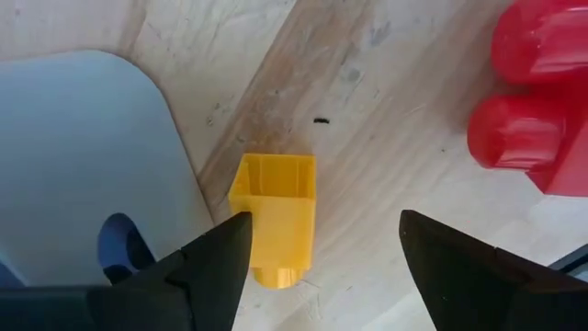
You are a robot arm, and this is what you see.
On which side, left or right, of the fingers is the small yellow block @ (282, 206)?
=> left
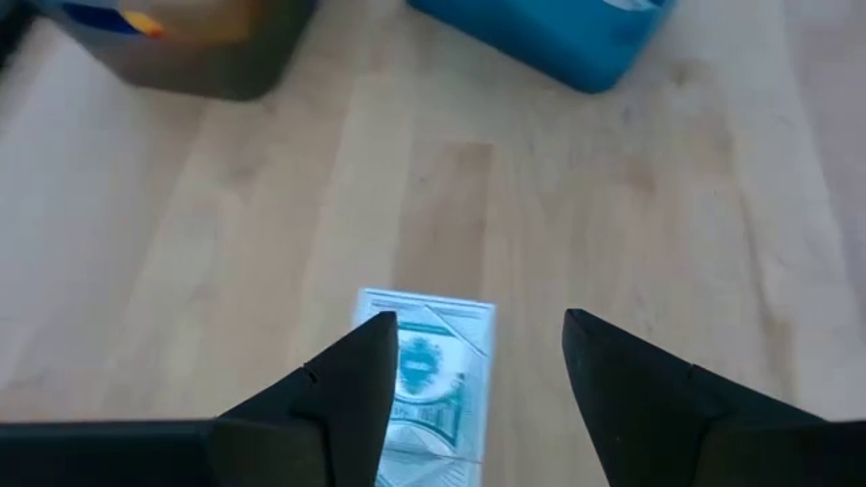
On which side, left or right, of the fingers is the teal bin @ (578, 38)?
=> right
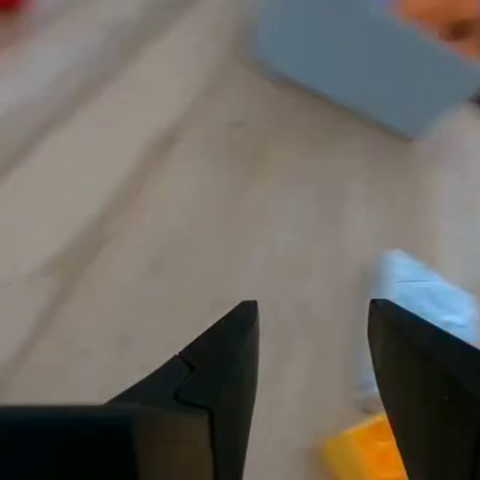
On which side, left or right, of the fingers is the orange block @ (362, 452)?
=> right
